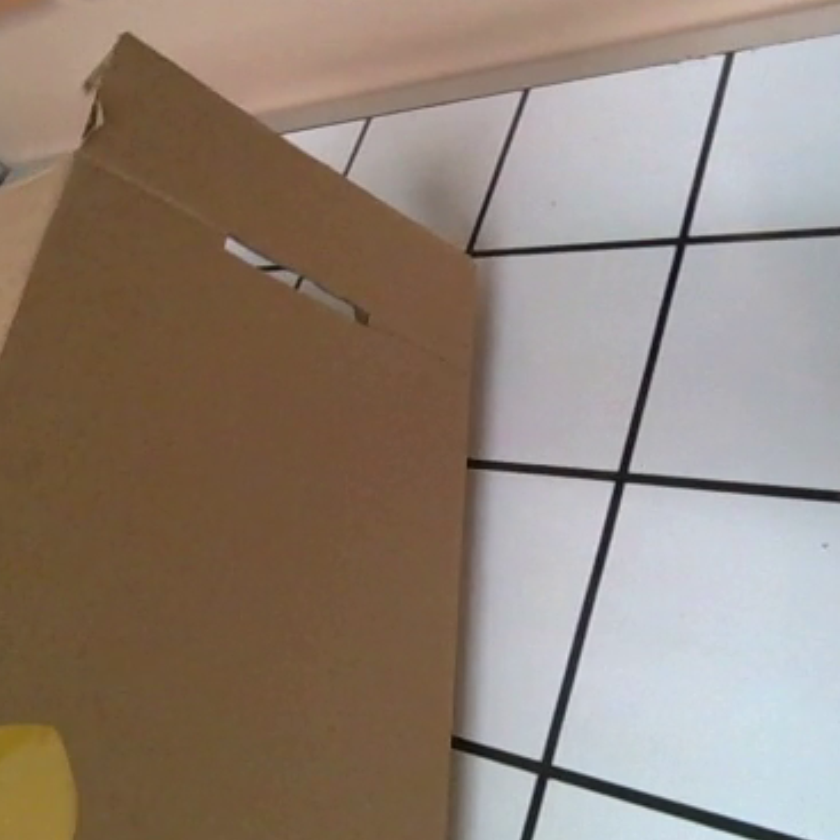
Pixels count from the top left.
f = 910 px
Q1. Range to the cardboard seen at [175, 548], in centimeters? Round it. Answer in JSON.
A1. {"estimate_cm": 24}

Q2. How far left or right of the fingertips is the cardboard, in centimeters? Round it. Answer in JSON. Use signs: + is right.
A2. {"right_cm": -8}

